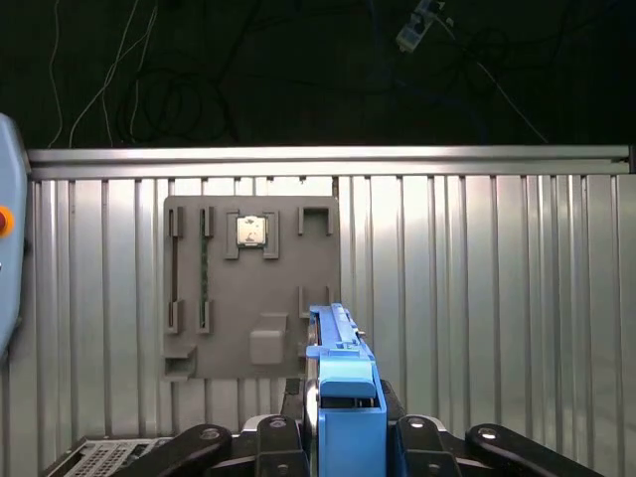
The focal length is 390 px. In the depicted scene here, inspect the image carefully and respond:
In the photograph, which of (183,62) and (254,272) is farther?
(183,62)

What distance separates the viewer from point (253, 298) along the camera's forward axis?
470mm

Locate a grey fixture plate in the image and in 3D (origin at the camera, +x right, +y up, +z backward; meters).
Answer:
(248, 297), at (-0.082, -0.064, -0.470)

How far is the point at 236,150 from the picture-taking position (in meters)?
0.479

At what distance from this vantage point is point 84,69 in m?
1.305

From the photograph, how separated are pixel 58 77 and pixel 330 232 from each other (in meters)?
1.338

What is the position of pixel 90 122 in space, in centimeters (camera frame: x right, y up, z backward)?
(-76.0, 40.5, -130.2)

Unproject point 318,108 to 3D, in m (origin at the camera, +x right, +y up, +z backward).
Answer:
(0.001, 0.453, -1.317)

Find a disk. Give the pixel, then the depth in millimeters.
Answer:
[344,393], 125 millimeters

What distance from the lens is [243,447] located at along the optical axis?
106 millimetres

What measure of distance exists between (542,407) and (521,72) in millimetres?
1245

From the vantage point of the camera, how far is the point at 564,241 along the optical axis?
497mm

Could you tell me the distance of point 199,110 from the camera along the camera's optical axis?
130.7 centimetres

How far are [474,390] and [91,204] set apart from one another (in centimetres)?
52.2

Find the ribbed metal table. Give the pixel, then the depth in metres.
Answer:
(487, 297), 0.490 metres

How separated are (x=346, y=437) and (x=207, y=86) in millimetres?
1376

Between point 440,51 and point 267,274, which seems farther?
point 440,51

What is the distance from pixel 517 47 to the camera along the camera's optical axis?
1344mm

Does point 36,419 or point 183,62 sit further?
point 183,62

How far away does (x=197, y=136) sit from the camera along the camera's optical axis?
4.288ft
